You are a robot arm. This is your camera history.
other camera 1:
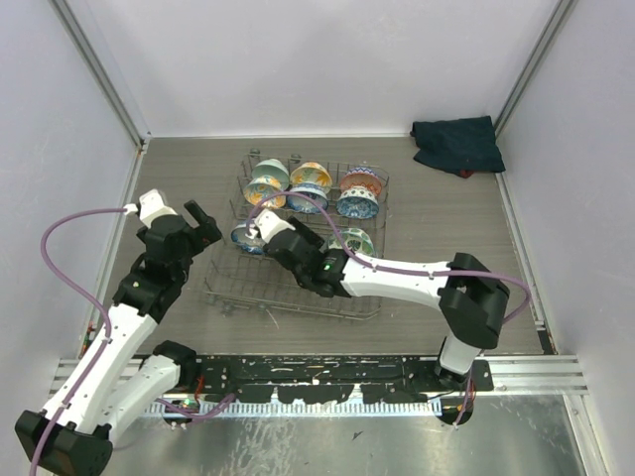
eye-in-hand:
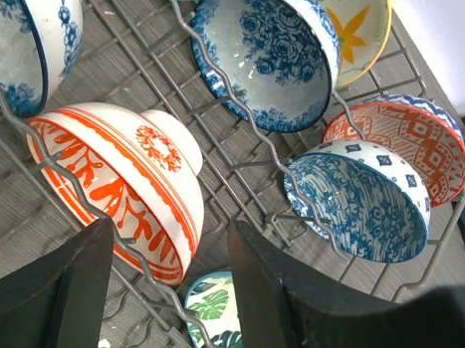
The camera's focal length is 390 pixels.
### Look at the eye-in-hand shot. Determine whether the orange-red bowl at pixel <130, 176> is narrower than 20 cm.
Yes

